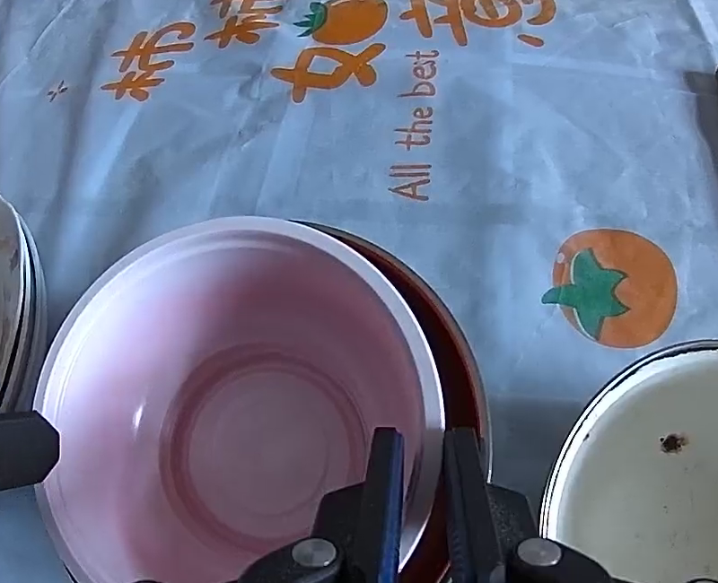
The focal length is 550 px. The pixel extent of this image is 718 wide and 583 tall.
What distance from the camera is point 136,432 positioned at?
0.16 meters

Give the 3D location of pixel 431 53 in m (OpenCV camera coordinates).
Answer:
(0.036, -0.128, 0.274)

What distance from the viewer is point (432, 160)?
9.41 inches

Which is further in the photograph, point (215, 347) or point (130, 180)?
point (130, 180)

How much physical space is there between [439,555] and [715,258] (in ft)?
0.56

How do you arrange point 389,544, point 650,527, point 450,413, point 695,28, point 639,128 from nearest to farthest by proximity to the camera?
1. point 389,544
2. point 450,413
3. point 650,527
4. point 639,128
5. point 695,28

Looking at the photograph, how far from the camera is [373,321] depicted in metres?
0.14

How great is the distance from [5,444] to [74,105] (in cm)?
27.7

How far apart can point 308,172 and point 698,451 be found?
199mm

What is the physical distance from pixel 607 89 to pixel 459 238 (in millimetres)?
120

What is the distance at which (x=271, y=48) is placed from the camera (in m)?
0.30

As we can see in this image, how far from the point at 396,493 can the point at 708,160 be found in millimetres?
222

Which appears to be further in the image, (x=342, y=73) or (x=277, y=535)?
(x=342, y=73)

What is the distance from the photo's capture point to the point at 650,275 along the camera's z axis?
0.20 metres

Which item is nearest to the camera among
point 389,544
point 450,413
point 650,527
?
point 389,544

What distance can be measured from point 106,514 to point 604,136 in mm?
251

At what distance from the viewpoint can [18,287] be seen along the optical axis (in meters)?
0.19

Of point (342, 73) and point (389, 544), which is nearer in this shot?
point (389, 544)

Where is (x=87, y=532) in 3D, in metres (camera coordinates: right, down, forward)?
(-0.078, 0.066, 0.131)

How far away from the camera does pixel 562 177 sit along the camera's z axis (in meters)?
0.22

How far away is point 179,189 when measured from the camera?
0.837 feet

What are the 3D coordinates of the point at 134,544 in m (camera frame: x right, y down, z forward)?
(-0.069, 0.074, 0.142)

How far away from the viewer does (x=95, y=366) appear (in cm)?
15.2
